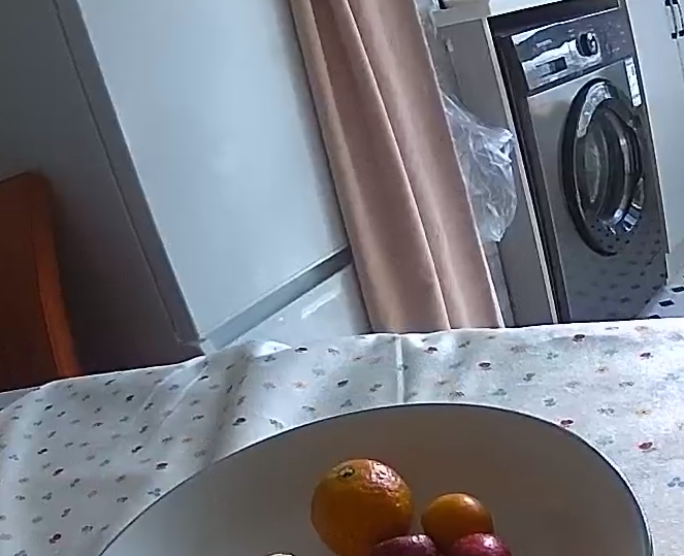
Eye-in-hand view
Query: Can you tell how far the point at column 507, row 456 is from the camera, in millimetres? Leave out the unit.
Result: 281
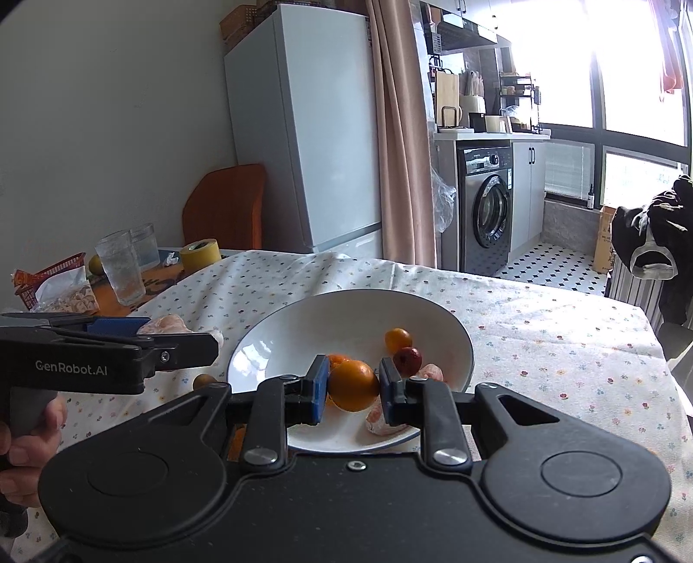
Query: Can you tell how far the point at column 128, row 347 is from the camera, in millimetres? Leave out the unit.
Result: 105
